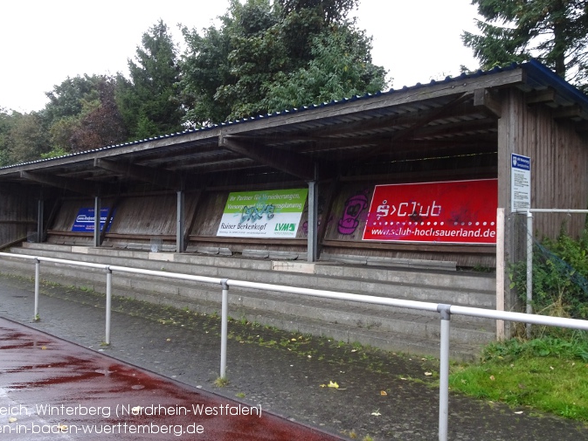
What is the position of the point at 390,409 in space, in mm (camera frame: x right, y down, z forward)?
(792, 1568, 4430)

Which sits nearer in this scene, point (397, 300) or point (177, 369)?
point (397, 300)

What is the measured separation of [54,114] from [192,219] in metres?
33.5

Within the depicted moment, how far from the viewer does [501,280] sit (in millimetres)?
6065

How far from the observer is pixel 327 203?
1107cm

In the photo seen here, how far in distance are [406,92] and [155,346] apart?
14.7 feet

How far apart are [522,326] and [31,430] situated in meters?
4.91

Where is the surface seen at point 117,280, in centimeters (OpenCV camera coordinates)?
(-386, 132, 1146)

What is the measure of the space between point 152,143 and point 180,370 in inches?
237

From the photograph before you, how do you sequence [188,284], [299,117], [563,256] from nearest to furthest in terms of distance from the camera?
[563,256]
[299,117]
[188,284]

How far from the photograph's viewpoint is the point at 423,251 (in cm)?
924

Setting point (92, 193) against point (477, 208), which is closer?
point (477, 208)

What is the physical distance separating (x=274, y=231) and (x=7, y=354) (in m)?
6.49

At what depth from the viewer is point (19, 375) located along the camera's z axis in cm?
538

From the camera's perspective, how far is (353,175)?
10.8 metres

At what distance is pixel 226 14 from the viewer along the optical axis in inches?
955

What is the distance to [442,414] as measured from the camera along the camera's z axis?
3.55 metres

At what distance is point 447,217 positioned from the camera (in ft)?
29.8

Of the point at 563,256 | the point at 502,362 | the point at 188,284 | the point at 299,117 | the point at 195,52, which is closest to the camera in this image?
the point at 502,362

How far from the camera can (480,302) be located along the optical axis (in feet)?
22.6

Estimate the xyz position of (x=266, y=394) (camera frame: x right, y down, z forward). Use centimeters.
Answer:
(-25, 160, 487)

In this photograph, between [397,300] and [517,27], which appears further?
[517,27]

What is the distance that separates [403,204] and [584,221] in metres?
2.89
